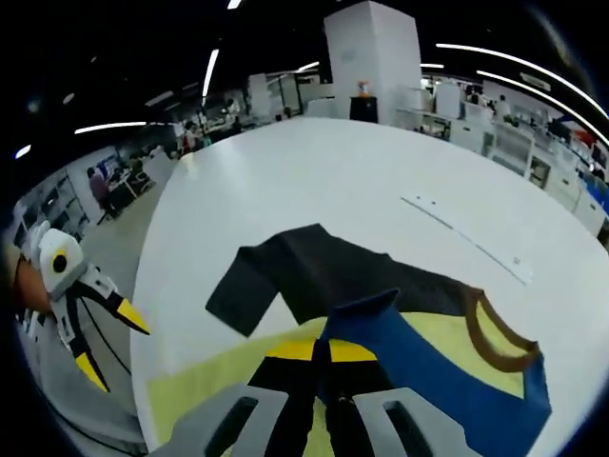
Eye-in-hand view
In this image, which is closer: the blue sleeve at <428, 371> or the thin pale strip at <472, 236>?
the blue sleeve

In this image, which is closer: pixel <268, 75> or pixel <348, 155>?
pixel <348, 155>

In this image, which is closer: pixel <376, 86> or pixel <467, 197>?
pixel <467, 197>

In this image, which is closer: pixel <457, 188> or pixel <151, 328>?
pixel <151, 328>

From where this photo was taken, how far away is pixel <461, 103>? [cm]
131.7cm

